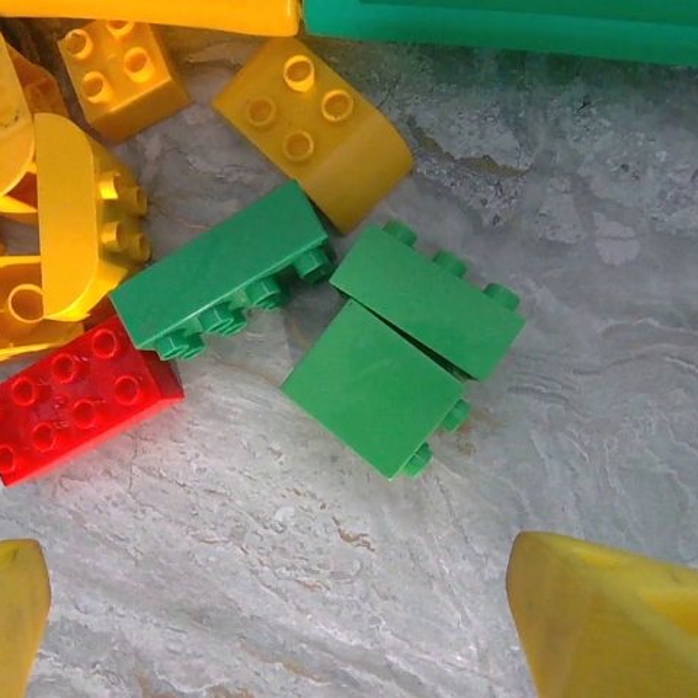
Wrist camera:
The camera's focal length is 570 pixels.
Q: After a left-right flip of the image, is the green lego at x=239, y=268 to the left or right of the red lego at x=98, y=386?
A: left
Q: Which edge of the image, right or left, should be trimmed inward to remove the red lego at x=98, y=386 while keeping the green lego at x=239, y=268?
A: left
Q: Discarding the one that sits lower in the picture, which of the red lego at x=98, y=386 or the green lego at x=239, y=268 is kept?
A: the green lego
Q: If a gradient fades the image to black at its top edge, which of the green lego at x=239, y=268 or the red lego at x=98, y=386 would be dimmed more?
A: the green lego
